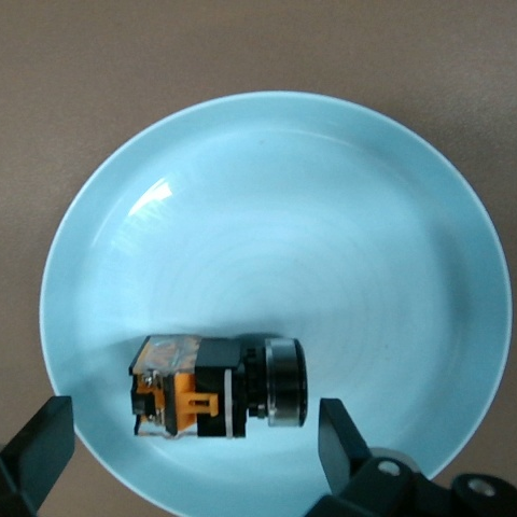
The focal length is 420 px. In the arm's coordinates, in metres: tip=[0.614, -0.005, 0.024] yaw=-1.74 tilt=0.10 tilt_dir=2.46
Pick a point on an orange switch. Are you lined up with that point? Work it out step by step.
Orange switch: pixel (219, 388)
Spot straight below the gripper: (195, 420)
Error right in the picture ≈ 0.010 m
Error up in the picture ≈ 0.018 m
Picture right, in the arm's axes = (cos(yaw), sin(yaw)) = (cos(-1.74), sin(-1.74)) = (-0.168, -0.986)
Picture up, in the arm's axes = (-sin(yaw), cos(yaw)) = (0.986, -0.168)
Move = error right × picture right + error up × picture up = 0.010 × (-0.168, -0.986) + 0.018 × (0.986, -0.168) = (0.016, -0.013) m
Target = tip + move = (0.614, -0.005) + (0.016, -0.013) = (0.630, -0.018) m
Distance to move = √(0.016² + (-0.013)²) = 0.021 m
Lined up (within 0.02 m)? 0.021 ≥ 0.02, so no
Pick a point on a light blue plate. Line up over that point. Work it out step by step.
Light blue plate: pixel (306, 217)
Spot straight below the gripper: (195, 420)
Error right in the picture ≈ 0.046 m
Error up in the picture ≈ 0.078 m
Picture right, in the arm's axes = (cos(yaw), sin(yaw)) = (cos(-1.74), sin(-1.74)) = (-0.168, -0.986)
Picture up, in the arm's axes = (-sin(yaw), cos(yaw)) = (0.986, -0.168)
Move = error right × picture right + error up × picture up = 0.046 × (-0.168, -0.986) + 0.078 × (0.986, -0.168) = (0.069, -0.058) m
Target = tip + move = (0.614, -0.005) + (0.069, -0.058) = (0.683, -0.063) m
Distance to move = √(0.069² + (-0.058)²) = 0.090 m
Lined up already (within 0.02 m)? 0.090 ≥ 0.02, so no
